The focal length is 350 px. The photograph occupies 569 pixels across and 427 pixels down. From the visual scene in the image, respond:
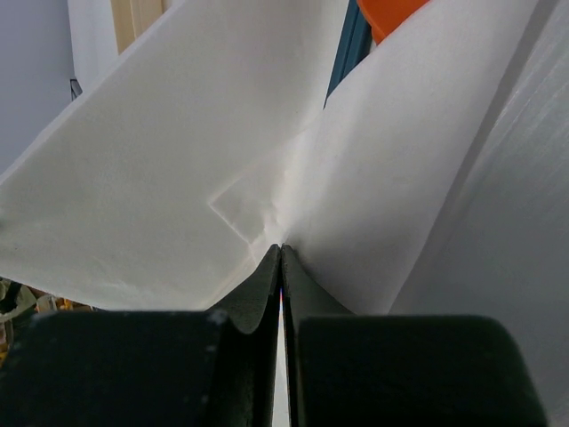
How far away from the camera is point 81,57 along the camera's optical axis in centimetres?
49.4

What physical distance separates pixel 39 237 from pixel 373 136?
11.1cm

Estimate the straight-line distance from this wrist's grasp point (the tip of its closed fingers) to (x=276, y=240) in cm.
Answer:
1.5

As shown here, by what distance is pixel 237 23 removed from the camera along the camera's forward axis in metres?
0.115

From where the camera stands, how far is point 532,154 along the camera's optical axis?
81 mm

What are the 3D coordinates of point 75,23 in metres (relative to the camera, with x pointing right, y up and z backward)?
(-0.298, 0.268, -0.488)

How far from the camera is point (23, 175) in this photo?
0.096m

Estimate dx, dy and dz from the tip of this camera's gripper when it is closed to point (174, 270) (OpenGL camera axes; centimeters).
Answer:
(-4.7, -0.8, -0.6)

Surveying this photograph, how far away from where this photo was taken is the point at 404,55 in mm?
95

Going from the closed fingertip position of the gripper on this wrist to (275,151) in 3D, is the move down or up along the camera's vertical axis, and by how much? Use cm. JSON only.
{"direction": "up", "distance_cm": 4.4}

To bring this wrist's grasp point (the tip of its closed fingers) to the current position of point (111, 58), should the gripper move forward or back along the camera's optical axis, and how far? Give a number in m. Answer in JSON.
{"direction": "forward", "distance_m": 0.214}

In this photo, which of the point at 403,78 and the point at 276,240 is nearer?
the point at 403,78

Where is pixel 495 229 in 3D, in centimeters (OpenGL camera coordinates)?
(5.5, -0.4, -9.0)

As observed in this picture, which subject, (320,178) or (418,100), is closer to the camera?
(418,100)

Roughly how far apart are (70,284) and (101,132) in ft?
0.191

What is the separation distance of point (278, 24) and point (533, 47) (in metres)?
0.077

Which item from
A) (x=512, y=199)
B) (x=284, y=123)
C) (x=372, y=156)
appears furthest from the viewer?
(x=284, y=123)

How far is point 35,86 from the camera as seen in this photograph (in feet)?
1.866

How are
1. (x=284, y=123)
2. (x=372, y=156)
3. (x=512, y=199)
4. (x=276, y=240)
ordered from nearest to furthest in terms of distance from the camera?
(x=512, y=199)
(x=372, y=156)
(x=284, y=123)
(x=276, y=240)

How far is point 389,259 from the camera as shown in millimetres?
117

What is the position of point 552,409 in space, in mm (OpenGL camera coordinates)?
(67, -50, -87)

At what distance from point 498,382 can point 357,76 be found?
9.8cm

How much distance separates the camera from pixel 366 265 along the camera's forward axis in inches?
4.90

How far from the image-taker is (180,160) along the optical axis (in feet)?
0.429

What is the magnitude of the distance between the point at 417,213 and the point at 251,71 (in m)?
0.076

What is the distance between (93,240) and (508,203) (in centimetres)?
13.2

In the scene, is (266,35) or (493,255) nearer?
(493,255)
